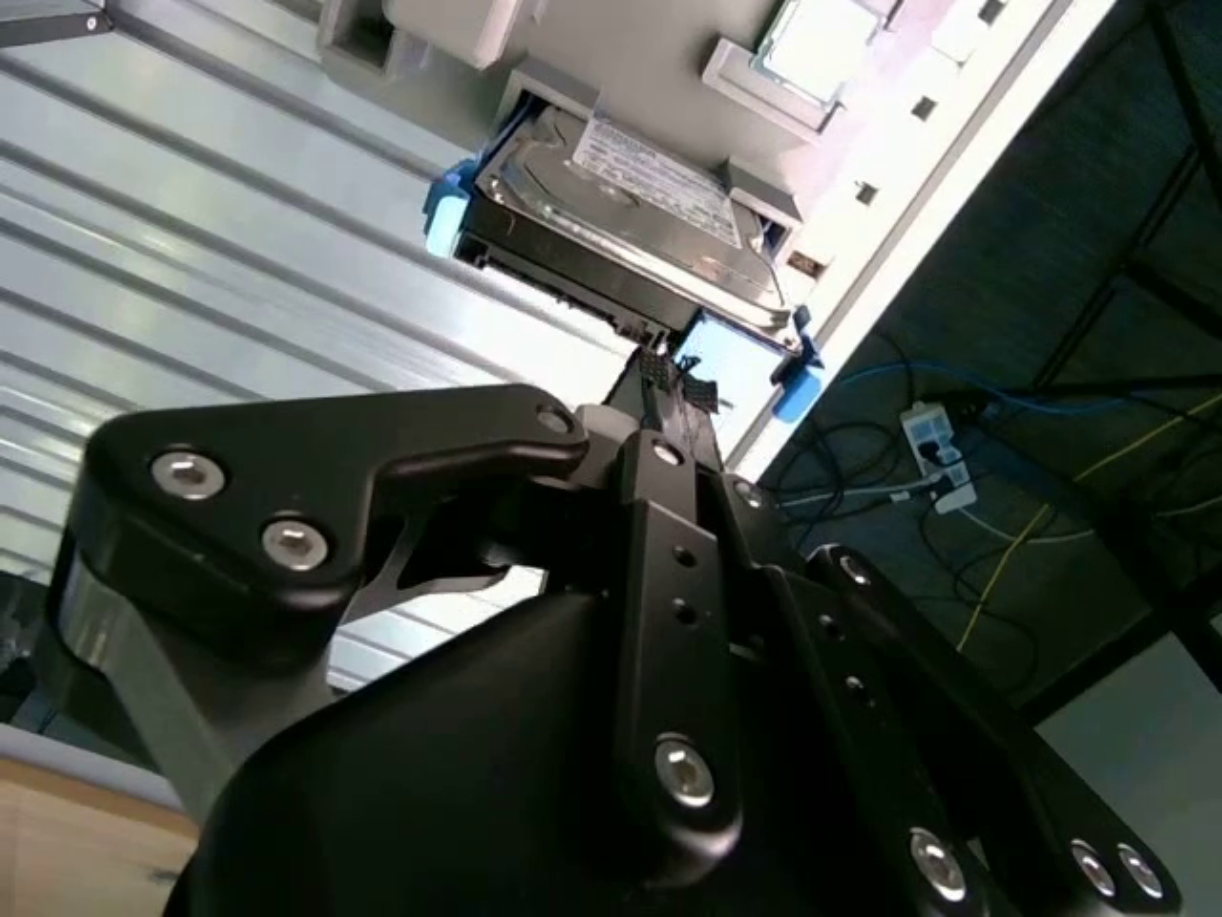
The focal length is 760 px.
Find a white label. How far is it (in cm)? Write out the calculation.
Location: (617, 157)
Endpoints: (583, 138), (735, 218)
Apparent span = √((735 - 583)² + (218 - 138)²) = 172 px
Real span ≈ 6.1 cm
Depth = focal length × real span / apparent span = 760 × 6.1 / 172 = 27.0 cm
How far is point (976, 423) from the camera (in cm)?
127.1
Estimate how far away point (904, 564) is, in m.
1.482
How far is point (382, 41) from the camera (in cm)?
28.9
